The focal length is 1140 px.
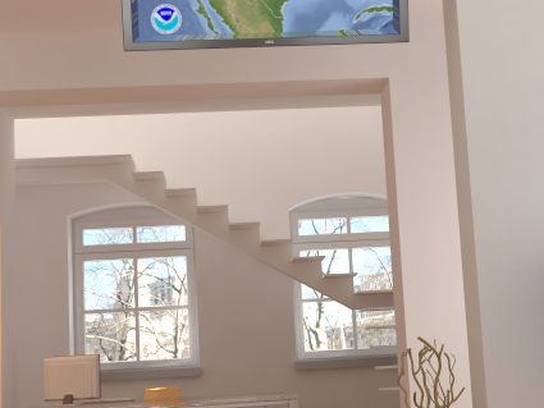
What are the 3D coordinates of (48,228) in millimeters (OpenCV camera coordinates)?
(-2299, 247, 11823)

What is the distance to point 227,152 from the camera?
39.3 ft

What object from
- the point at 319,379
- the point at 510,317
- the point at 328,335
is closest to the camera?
the point at 510,317

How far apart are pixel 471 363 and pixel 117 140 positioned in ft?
22.9

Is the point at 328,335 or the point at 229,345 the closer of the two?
the point at 229,345

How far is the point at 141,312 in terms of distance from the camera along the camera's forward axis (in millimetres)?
13827

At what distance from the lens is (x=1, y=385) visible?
9.73 meters

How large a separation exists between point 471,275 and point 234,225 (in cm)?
541

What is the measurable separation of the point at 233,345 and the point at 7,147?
312 cm

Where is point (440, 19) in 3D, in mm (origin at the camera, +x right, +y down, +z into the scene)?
(1219, -1330, 8107)

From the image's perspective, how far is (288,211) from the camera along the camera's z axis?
11.9m

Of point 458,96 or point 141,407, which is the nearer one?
point 458,96

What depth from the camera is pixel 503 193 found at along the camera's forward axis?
5.51 metres

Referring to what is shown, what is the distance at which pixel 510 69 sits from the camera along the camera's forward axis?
5594mm

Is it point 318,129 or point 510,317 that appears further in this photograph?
point 318,129

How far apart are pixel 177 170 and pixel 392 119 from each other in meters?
4.32

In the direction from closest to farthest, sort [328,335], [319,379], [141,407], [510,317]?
[510,317]
[141,407]
[319,379]
[328,335]

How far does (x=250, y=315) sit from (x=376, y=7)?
6.64 m

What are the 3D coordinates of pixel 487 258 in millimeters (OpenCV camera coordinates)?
(1042, 266, 5461)

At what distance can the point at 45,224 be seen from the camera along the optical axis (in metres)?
11.8

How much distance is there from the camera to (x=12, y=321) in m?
10.3

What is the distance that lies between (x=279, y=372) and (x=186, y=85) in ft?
14.8

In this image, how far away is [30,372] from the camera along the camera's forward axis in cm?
1162
